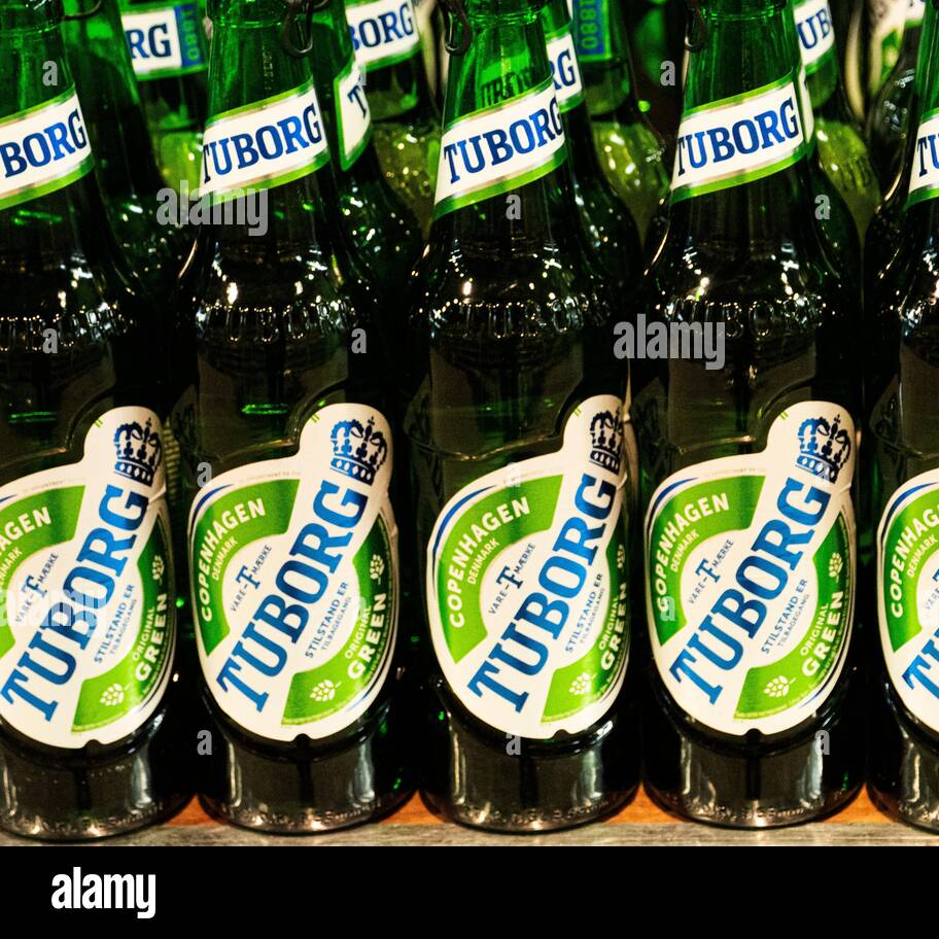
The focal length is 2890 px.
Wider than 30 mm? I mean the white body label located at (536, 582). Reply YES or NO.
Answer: YES
